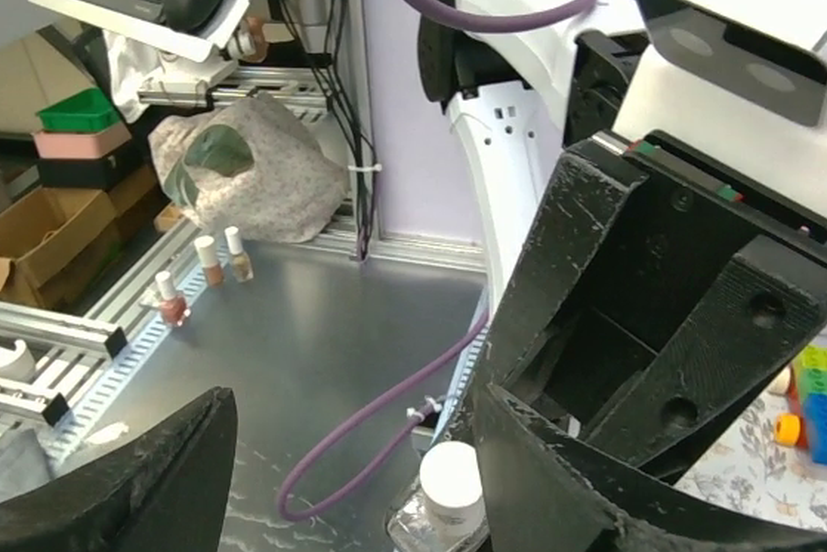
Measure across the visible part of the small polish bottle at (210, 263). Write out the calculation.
True span ≈ 6.5 cm
Opposite edges: (202, 236), (217, 284)
Span in the image = √((217 − 202)² + (284 − 236)²) = 50 px
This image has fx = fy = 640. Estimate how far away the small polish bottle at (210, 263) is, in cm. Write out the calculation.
Depth = focal length × true span ÷ span in the image = 640 × 6.5 ÷ 50 = 83.2 cm
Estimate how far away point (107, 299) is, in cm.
81.6
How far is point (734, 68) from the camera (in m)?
0.135
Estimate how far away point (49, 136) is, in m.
2.140
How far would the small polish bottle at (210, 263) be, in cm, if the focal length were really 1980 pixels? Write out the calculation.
Depth = focal length × true span ÷ span in the image = 1980 × 6.5 ÷ 50 = 257.4 cm
